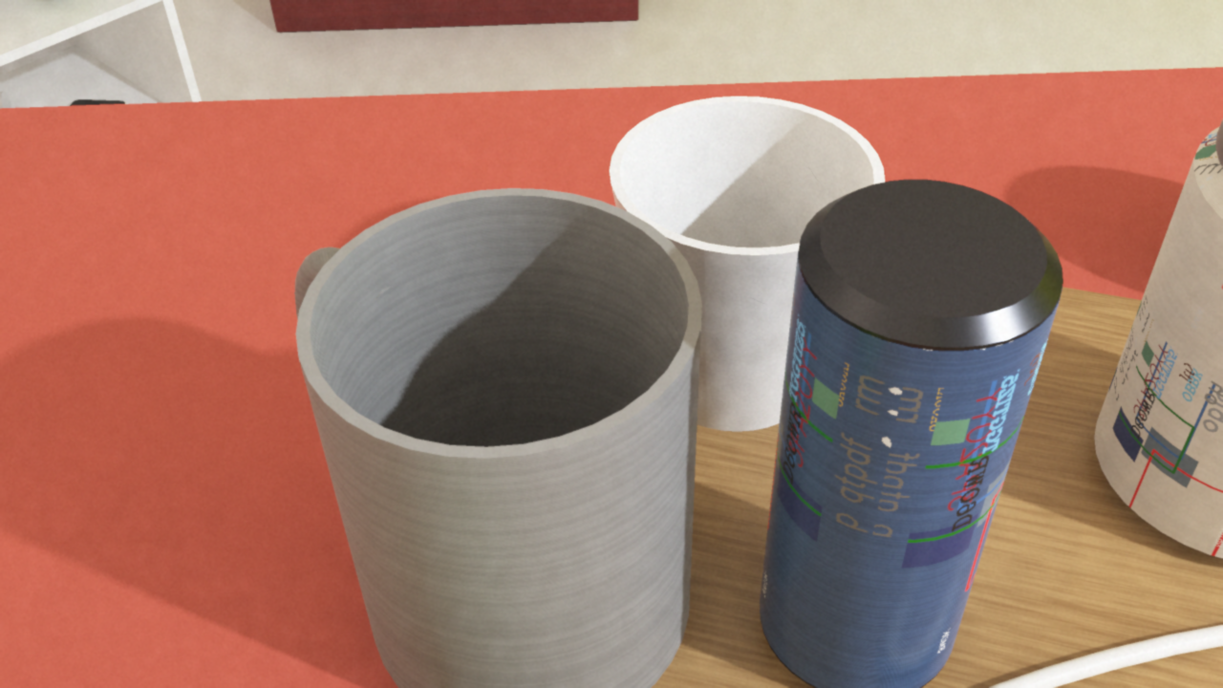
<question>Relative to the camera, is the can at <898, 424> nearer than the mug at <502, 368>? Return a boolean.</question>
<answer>true</answer>
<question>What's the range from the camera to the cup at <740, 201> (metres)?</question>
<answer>0.402 m</answer>
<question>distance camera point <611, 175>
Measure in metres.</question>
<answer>0.355 m</answer>
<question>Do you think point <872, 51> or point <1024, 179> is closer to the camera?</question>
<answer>point <1024, 179></answer>
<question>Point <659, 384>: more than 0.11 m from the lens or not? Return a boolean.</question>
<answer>true</answer>
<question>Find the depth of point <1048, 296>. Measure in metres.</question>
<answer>0.237 m</answer>
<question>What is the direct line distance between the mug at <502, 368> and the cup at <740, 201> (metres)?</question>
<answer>0.108 m</answer>
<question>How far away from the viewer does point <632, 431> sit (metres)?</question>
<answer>0.250 m</answer>
